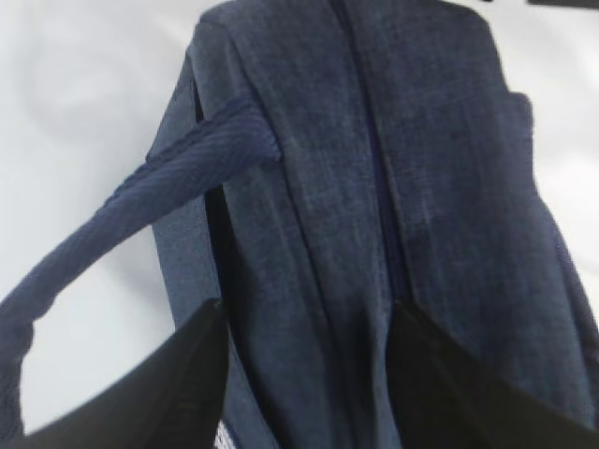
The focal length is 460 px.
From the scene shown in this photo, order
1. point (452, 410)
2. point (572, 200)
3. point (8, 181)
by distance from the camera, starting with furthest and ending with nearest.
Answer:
point (572, 200) → point (8, 181) → point (452, 410)

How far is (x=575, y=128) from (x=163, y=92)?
32.6 centimetres

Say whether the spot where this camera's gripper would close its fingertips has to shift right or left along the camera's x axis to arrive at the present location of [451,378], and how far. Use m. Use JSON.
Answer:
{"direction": "right", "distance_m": 0.024}

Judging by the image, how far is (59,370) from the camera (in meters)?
0.268

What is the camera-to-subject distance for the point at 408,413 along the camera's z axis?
0.101 meters

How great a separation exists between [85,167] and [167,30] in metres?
0.104

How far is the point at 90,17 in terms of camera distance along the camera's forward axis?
292mm

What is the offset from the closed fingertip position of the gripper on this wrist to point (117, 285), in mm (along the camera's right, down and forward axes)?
(-113, 14, 160)

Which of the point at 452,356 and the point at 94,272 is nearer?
the point at 452,356

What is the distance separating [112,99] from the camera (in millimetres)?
290

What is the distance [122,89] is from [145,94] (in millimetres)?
14

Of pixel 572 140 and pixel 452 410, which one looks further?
pixel 572 140

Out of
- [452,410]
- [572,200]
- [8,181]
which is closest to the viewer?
[452,410]

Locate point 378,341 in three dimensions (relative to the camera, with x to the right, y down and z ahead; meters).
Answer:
(0.022, 0.037, 0.128)

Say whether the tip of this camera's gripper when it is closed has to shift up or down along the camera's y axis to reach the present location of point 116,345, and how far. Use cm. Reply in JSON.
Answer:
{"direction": "down", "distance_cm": 4.9}

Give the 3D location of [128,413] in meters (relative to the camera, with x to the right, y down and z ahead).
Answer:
(-0.026, 0.031, 0.070)

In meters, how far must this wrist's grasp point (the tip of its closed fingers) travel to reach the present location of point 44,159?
0.229

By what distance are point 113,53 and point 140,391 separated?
0.268 metres

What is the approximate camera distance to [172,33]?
30.4 centimetres

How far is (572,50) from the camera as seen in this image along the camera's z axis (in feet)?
1.291

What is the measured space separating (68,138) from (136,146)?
3.9cm

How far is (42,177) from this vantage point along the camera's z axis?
0.276m

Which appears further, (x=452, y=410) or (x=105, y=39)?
(x=105, y=39)

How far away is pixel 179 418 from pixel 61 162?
0.803 ft

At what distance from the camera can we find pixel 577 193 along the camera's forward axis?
14.77 inches

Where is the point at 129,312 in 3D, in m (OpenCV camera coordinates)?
(-0.103, 0.063, 0.281)

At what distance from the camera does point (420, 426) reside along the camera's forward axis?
93 millimetres
